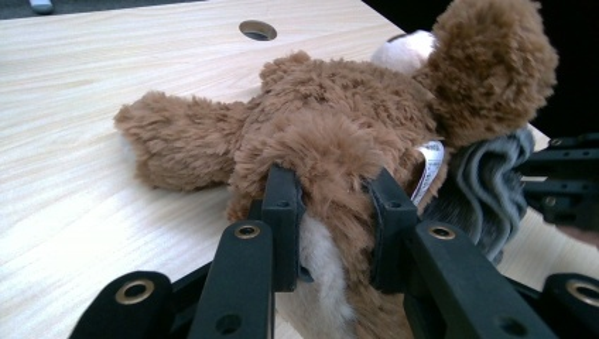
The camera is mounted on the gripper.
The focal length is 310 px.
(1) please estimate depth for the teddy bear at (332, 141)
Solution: Maybe 11 centimetres.
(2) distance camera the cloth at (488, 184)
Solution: Depth: 16 centimetres.
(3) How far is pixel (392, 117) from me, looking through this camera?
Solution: Looks like 14 centimetres.
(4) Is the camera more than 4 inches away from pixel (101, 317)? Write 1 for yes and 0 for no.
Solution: 0
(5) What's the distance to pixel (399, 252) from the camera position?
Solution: Close to 8 centimetres.
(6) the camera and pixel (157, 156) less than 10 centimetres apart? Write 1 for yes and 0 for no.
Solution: 0
